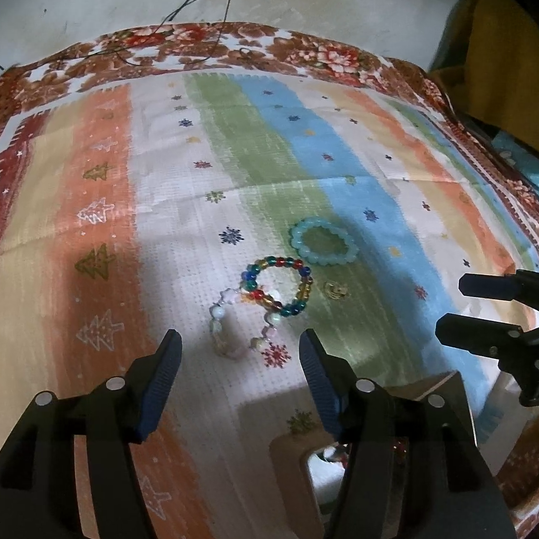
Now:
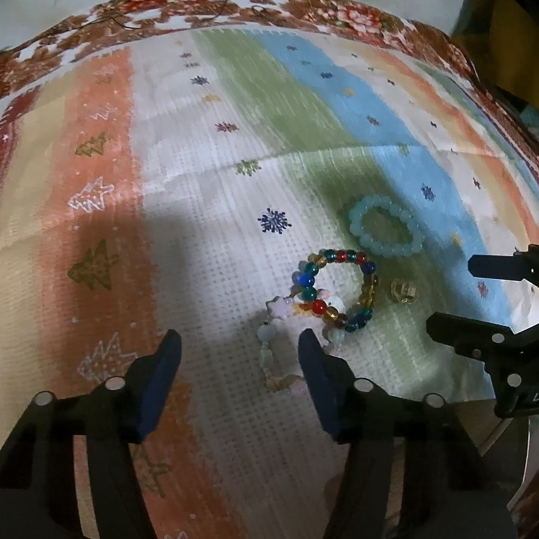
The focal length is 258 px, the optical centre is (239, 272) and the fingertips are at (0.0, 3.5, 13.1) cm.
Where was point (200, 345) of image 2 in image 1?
[169, 318]
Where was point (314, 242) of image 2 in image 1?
[260, 251]
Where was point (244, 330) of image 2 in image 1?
[203, 310]
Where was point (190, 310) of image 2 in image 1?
[164, 294]
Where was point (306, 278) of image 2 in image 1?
[250, 275]
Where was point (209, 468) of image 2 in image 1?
[170, 412]
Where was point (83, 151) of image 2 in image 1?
[90, 175]
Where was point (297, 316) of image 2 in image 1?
[244, 303]
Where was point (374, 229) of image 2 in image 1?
[313, 243]
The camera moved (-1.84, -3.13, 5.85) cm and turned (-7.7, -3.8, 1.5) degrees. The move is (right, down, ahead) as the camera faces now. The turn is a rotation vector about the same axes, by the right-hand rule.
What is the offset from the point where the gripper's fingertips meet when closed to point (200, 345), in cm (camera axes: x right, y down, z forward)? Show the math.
In image 1: (169, 318)
Lens distortion: small
Corrected for the turn = (169, 318) rotated by (7.7, 3.8, -1.5) degrees = (189, 284)
Disparity in y = 284 - 345 = -61 px
Pixels from centre = 284 - 272 = 12 px
Depth = (focal length × move down - pixels from centre × move ahead) / disparity = (258 × (-3.13) - 12 × 5.85) / (-61) = (-807.54 - 70.2) / (-61) = -877.74 / (-61) = 14.4 cm
Right of the camera ≈ -2.3 cm
Down from the camera ≈ 4.3 cm
From the fingertips = (right, down, depth) - fingertips = (-2.3, 4.3, 14.4) - (0.0, 3.5, 13.1) = (-2.3, 0.8, 1.3) cm
Between the fingers? maybe
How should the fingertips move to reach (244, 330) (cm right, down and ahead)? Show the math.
In image 1: (203, 310)
Lens distortion: small
Corrected for the turn = (203, 310) rotated by (7.7, 3.8, -1.5) degrees = (221, 276)
Disparity in y = 276 - 330 = -54 px
Pixels from centre = 276 - 272 = 4 px
Depth = (focal length × move down - pixels from centre × move ahead) / disparity = (258 × (-3.13) - 4 × 5.85) / (-54) = (-807.54 - 23.4) / (-54) = -830.94 / (-54) = 15.4 cm
Right of the camera = (x - centre x) × depth / focal length = (244 - 239) × 15.4 / 258 = 0.3 cm
Down from the camera = (y - centre y) × depth / focal length = (330 - 272) × 15.4 / 258 = 3.5 cm
From the fingertips = (right, down, depth) - fingertips = (0.3, 3.5, 15.4) - (0.0, 3.5, 13.1) = (0.3, 0.0, 2.3) cm
Between the fingers? no
